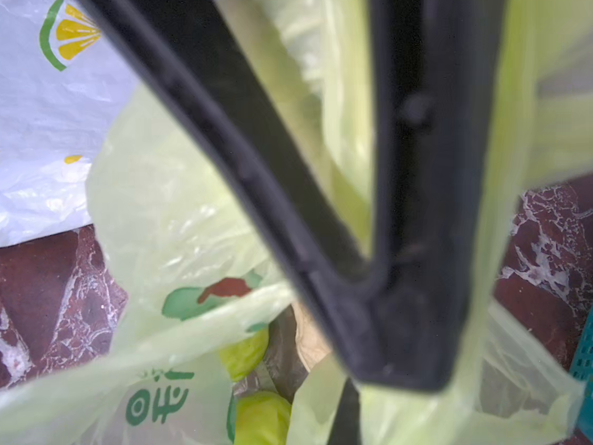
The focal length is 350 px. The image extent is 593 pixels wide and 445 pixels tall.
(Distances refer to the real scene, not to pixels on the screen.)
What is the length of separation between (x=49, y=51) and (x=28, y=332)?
0.232 metres

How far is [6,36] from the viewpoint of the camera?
36.5 cm

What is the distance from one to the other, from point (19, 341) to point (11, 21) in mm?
266

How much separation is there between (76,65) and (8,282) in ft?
0.604

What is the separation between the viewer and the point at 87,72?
0.361 m

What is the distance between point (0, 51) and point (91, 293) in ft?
0.722

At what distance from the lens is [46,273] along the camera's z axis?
0.344 meters

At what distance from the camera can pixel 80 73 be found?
36.1cm

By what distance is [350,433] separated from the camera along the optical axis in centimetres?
7.5

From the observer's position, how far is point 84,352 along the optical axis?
32.9 cm

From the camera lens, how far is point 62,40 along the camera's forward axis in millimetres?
366

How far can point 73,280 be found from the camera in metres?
0.341

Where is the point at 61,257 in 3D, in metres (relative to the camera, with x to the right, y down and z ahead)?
(-0.192, 0.025, 0.345)

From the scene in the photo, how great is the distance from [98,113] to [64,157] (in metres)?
0.068

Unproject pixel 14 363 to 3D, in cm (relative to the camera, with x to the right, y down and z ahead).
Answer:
(-21.4, 10.1, 33.3)

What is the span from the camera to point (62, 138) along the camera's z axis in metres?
0.328

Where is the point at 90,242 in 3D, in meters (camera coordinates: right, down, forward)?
(-0.171, 0.014, 0.345)

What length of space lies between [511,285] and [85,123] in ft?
1.338
